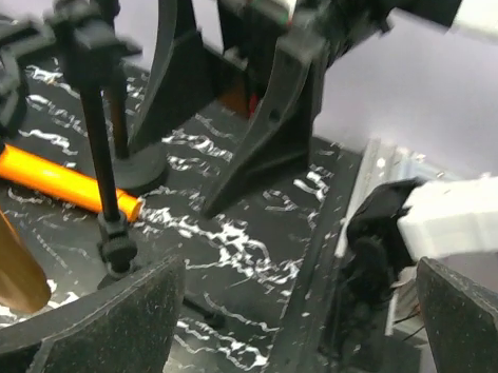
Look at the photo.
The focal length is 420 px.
Prompt: left shift needed to align gripper with the orange microphone at (16, 165)? Return a boolean.
Response: true

Prompt: Along the line the hand is pointing, how far ahead of the fingertips does the orange microphone at (16, 165) lie in mm?
Response: about 248 mm

